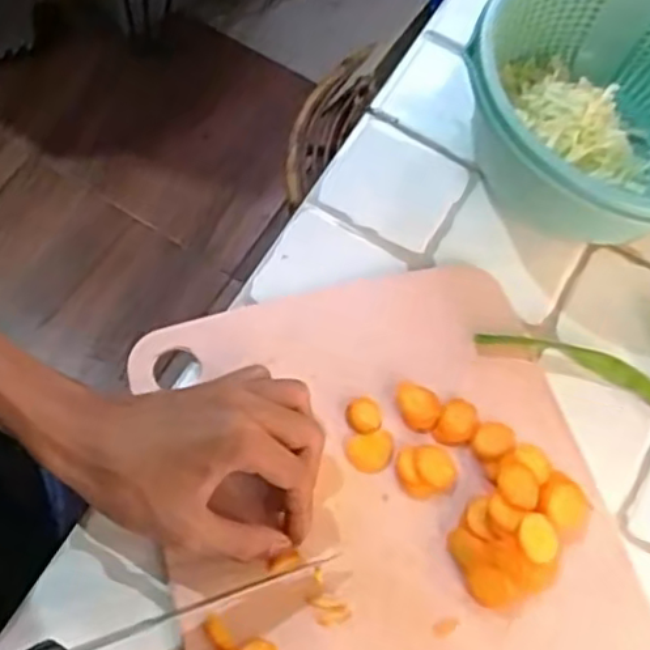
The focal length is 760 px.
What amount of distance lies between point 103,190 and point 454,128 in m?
1.151

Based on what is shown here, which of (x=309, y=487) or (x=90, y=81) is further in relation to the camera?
(x=90, y=81)

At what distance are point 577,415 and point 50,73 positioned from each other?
1469 millimetres

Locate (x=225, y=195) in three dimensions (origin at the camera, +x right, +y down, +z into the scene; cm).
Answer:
(-21.3, -27.2, 159.3)

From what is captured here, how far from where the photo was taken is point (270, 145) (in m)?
1.639

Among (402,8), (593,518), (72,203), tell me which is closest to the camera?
(593,518)

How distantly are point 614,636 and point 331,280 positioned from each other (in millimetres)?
242

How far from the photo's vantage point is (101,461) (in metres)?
0.351

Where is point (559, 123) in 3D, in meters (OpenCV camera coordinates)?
(0.136, -0.120, 0.483)

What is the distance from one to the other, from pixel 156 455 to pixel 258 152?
4.448 ft

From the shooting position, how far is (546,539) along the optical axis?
1.360ft

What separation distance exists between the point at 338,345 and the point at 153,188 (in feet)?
3.966

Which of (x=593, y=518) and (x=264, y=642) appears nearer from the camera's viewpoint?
(x=264, y=642)

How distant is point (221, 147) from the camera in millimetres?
1631

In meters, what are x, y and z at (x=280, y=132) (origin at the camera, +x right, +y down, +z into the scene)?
(-0.102, -0.415, 1.655)

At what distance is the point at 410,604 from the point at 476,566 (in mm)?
39

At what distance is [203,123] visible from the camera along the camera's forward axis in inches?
64.63

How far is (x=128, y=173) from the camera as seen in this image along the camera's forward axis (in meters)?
1.560

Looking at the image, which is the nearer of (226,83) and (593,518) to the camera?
(593,518)

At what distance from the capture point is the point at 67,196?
1.536 metres

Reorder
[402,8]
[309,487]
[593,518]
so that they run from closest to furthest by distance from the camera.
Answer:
1. [309,487]
2. [593,518]
3. [402,8]

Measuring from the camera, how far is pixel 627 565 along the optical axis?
0.431 m

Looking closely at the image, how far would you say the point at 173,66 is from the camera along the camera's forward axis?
1659mm
